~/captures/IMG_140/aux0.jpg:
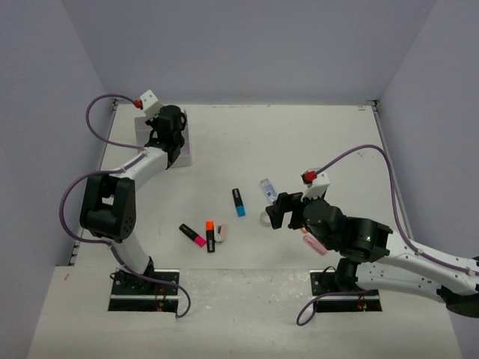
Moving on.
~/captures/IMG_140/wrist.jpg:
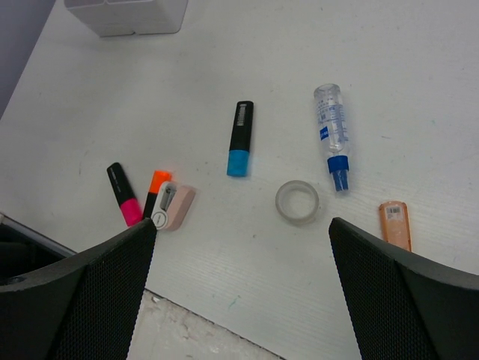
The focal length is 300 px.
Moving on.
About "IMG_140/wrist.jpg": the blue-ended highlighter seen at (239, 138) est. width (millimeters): 25
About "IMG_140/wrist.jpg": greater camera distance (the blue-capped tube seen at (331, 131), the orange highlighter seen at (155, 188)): orange highlighter
